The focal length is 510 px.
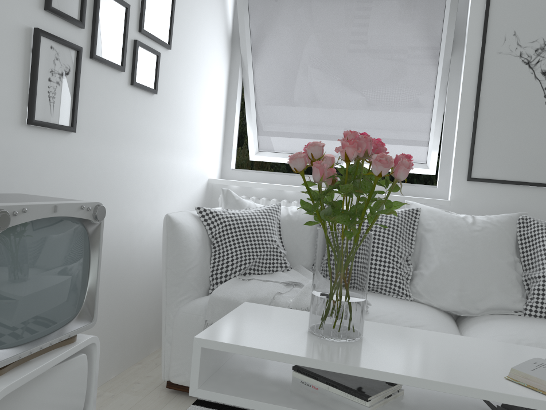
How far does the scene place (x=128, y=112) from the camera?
7.19 ft

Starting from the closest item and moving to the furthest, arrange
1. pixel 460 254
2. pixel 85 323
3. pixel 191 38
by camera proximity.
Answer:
pixel 85 323, pixel 460 254, pixel 191 38

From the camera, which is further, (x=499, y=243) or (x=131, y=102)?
(x=499, y=243)

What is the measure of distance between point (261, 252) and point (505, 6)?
73.9 inches

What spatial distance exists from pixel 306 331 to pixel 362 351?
0.19 meters

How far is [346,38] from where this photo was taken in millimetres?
3100

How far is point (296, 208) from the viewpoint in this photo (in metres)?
2.73

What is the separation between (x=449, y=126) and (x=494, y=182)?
0.43 metres

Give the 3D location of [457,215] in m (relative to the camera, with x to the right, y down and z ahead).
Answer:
(0.93, 0.05, 2.58)

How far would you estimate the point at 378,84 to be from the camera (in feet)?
10.5

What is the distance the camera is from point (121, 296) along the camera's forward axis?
7.49 ft

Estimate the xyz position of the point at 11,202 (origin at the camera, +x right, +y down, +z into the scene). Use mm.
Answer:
(-584, -6, 1129)

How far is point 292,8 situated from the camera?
3.09 metres

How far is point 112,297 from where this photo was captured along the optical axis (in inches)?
87.2

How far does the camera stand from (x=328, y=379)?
141cm

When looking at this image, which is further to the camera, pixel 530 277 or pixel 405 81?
pixel 405 81

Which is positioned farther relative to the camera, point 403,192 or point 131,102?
point 403,192

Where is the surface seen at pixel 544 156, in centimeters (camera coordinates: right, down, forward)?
(145, -26, 273)

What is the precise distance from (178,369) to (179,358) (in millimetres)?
50

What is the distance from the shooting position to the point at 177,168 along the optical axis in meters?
2.71

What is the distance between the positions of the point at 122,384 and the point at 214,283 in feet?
1.92

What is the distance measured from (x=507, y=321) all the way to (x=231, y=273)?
47.1 inches

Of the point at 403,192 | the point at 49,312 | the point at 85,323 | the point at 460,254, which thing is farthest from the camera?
the point at 403,192
